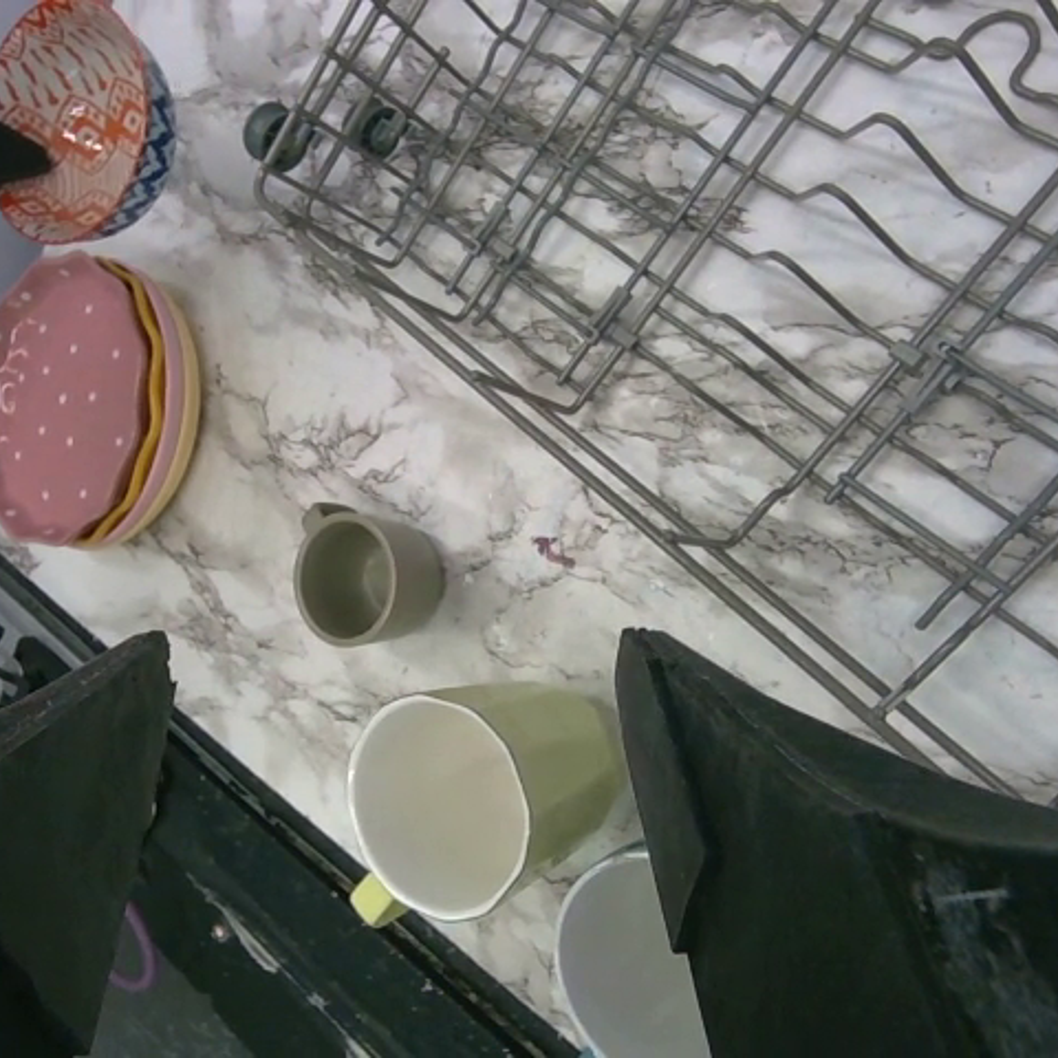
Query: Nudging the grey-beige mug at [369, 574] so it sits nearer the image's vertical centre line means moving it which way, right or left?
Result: right
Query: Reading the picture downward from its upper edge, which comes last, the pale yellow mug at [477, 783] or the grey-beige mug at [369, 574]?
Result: the pale yellow mug
